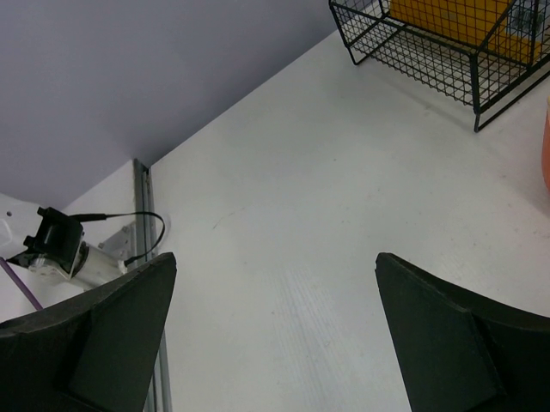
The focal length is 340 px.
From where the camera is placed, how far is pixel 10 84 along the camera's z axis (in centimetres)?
58.1

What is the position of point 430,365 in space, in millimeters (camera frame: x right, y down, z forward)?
(44, 45, 97)

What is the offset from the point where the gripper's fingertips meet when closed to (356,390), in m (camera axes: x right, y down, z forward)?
(0.074, 0.149, 0.167)

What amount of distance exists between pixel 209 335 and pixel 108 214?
15.36 inches

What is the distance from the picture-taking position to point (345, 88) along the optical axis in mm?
544

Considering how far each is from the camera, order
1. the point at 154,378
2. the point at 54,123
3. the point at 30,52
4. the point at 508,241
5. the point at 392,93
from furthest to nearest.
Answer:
1. the point at 54,123
2. the point at 30,52
3. the point at 392,93
4. the point at 154,378
5. the point at 508,241

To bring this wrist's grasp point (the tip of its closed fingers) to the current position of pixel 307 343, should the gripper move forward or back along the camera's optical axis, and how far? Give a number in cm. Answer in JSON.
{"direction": "forward", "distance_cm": 21.3}

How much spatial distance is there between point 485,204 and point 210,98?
553mm

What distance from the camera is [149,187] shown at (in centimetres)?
67.8

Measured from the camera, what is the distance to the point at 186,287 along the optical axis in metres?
0.490

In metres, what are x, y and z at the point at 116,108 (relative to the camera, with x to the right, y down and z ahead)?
(-0.322, -0.197, 0.663)

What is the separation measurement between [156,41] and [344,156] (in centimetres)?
40.5

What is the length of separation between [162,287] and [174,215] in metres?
0.482

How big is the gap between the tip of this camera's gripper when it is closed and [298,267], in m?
0.272

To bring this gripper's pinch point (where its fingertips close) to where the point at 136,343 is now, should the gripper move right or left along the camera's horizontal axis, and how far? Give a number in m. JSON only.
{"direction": "left", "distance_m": 0.044}

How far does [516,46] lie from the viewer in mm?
389

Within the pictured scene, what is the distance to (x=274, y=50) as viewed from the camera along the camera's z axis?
0.673 meters

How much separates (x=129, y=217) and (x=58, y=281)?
0.594ft

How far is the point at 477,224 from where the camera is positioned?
1.115ft

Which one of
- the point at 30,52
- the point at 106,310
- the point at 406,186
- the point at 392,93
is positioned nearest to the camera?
the point at 106,310

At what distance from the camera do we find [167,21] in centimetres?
58.4

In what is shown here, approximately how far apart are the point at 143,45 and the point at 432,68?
19.09 inches

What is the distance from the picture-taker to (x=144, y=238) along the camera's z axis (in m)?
0.590

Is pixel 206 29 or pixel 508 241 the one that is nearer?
pixel 508 241

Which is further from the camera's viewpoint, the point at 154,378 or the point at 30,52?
the point at 30,52

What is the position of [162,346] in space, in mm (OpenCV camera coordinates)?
(-158, 188, 457)
